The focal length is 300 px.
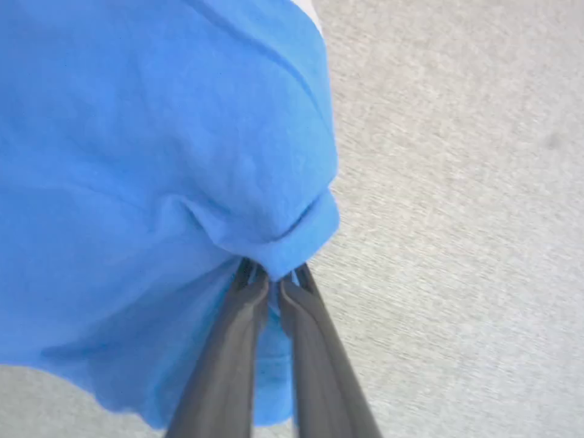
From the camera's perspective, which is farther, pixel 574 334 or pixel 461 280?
pixel 574 334

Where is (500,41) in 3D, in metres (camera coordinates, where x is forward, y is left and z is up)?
(0.166, -0.110, 0.094)

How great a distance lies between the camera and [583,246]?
18.2 cm

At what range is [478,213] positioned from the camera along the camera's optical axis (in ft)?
0.52

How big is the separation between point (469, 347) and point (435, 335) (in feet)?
0.07

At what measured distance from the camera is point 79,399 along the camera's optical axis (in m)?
0.12

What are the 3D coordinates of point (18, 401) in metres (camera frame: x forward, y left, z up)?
(0.113, 0.116, -0.079)

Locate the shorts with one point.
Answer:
(85, 159)

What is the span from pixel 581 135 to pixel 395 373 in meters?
0.17

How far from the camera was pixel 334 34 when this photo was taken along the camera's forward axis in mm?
138

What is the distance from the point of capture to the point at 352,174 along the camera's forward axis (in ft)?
0.46

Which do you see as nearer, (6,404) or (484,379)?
(6,404)

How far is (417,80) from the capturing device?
150 millimetres

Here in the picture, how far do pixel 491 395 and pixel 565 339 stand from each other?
0.06m

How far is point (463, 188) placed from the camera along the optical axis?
0.16 metres

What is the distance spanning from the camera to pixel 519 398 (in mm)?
177

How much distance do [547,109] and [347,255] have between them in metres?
0.14
